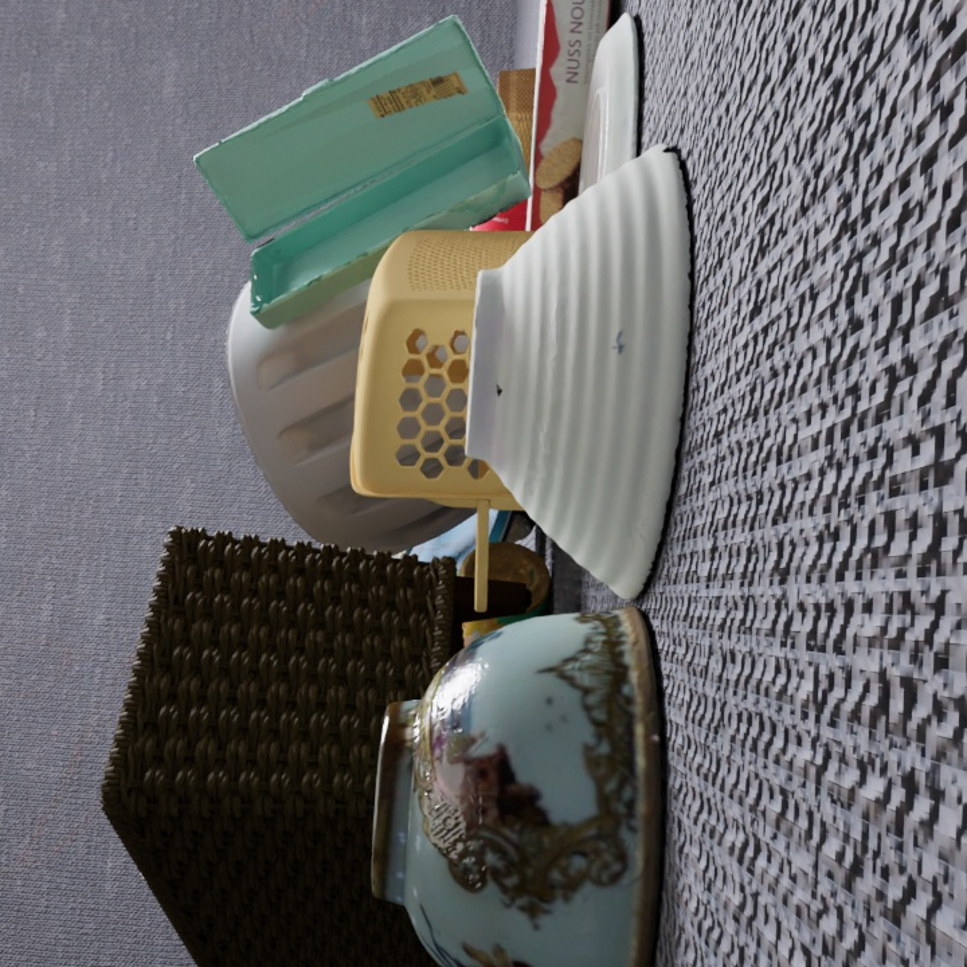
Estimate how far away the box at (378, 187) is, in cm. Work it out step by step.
Opposite edges: (241, 234), (501, 100)
Actual size ≈ 17.3 cm
Size in the image = √((501 - 241)² + (234 - 100)²) = 292 px
Focal length ≈ 1230 px
Depth = focal length × actual size / size in the image = 1230 × 17.3 / 292 = 72.9 cm
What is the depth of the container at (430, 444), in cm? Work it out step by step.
Opposite edges: (490, 231), (476, 610)
Actual size ≈ 20.5 cm
Size in the image = √((490 - 476)² + (610 - 231)²) = 379 px
Depth = focal length × actual size / size in the image = 1230 × 20.5 / 379 = 66.5 cm
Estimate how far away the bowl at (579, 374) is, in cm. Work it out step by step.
Opposite edges: (654, 147), (622, 598)
Actual size ≈ 17.9 cm
Size in the image = √((654 - 622)² + (598 - 147)²) = 452 px
Depth = focal length × actual size / size in the image = 1230 × 17.9 / 452 = 48.7 cm
